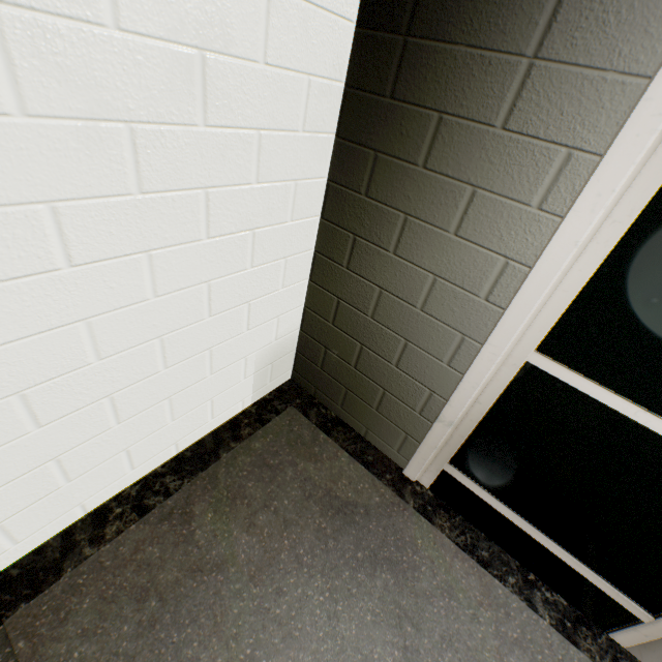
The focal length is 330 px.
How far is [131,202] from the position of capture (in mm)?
882

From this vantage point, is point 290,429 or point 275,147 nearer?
point 275,147

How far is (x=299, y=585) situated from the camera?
4.34 ft

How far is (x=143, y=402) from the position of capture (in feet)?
4.24

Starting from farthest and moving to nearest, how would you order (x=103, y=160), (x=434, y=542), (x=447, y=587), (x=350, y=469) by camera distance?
(x=350, y=469) > (x=434, y=542) > (x=447, y=587) > (x=103, y=160)

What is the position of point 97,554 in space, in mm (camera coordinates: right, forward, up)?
(-897, 1272, -861)

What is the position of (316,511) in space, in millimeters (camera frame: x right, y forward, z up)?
(-71, 1560, -850)

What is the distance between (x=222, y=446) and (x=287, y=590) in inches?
27.9

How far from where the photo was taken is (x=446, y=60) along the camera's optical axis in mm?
1010

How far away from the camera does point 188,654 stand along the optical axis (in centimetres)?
112

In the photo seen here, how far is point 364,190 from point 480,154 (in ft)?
1.48

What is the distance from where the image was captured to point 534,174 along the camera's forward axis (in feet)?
3.22

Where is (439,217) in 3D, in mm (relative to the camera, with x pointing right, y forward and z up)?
(392, 1199, 410)

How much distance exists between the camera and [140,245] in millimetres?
960

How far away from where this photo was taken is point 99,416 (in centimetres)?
117

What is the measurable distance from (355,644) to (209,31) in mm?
1976

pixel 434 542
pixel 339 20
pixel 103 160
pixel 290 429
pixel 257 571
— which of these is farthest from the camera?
pixel 290 429

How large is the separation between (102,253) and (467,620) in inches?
73.6

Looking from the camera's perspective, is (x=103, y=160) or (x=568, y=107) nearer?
(x=103, y=160)

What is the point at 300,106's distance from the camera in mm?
1134

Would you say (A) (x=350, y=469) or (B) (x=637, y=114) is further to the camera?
(A) (x=350, y=469)

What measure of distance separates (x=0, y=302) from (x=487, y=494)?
6.85 ft

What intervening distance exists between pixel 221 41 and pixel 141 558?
175 centimetres
